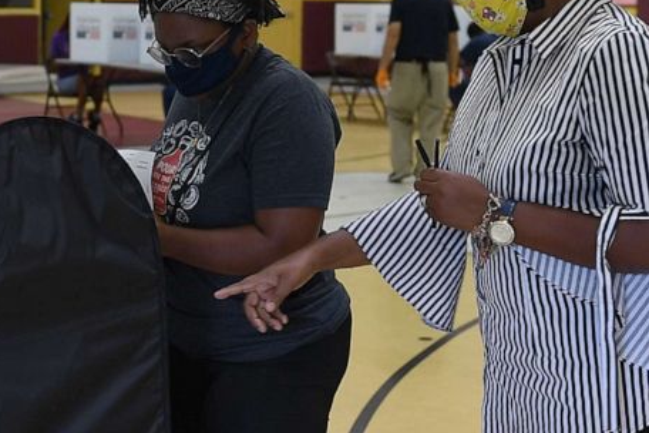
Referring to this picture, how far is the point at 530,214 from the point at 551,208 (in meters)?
0.03

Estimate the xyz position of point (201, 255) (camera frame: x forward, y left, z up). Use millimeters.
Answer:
(2175, 194, -62)

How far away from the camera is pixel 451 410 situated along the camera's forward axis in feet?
15.8

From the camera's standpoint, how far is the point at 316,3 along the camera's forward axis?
65.0ft

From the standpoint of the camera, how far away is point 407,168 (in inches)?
405

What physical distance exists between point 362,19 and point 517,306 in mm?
12707

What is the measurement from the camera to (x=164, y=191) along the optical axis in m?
2.28

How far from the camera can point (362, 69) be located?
49.7 ft

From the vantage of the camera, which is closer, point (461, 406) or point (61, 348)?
point (61, 348)

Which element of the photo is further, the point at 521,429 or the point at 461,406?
the point at 461,406

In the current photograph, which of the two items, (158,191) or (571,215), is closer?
(571,215)

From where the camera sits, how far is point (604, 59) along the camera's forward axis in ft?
5.76

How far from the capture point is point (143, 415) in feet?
6.21

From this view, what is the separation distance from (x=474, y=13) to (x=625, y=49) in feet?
0.73

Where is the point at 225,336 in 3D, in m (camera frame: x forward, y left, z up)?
(2.21, 0.16, -0.19)

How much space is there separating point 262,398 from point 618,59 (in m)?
0.80

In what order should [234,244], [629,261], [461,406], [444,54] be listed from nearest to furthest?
1. [629,261]
2. [234,244]
3. [461,406]
4. [444,54]

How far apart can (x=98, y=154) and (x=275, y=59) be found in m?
0.56

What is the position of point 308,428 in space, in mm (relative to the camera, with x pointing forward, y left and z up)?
(2235, 27, -341)

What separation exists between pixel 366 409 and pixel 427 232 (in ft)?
9.12

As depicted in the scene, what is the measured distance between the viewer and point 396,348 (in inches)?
223

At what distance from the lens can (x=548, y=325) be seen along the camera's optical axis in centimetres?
187

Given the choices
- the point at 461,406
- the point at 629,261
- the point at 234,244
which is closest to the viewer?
the point at 629,261
